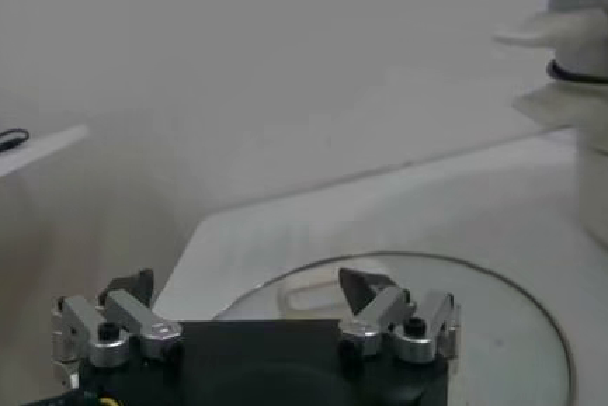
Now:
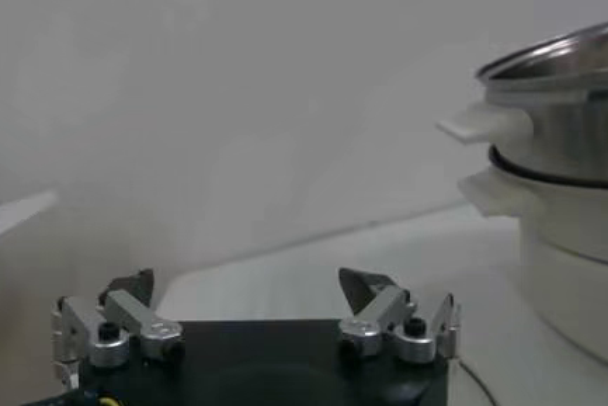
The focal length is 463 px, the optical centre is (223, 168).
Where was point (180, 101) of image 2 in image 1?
[212, 36]
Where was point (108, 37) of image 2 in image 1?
out of view
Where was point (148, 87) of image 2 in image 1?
[179, 21]
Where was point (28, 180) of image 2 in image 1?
[58, 117]
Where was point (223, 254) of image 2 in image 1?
[253, 194]
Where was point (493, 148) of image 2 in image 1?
[553, 64]
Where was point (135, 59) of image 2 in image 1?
out of view
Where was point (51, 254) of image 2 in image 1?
[81, 193]
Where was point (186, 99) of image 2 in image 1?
[218, 33]
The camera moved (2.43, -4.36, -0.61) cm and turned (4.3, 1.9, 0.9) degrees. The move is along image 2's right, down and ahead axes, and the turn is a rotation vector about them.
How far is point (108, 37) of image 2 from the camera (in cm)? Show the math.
In image 1: out of view, so can't triangulate
Estimated depth ≈ 71.1 cm
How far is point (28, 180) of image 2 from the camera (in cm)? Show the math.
In image 1: (58, 117)
Lens distortion: small
Corrected for the turn = (58, 117) rotated by (-4.3, -1.9, -0.9) degrees = (41, 154)
Parallax in y = 154 - 180 = -26 px
Pixels from centre = 154 - 168 = -14 px
Depth = (focal length × move down - pixels from centre × move ahead) / parallax = (463 × (-4.36) - (-14) × (-0.61)) / (-26) = (-2018.68 - 8.54) / (-26) = -2027.22 / (-26) = 78.0 cm
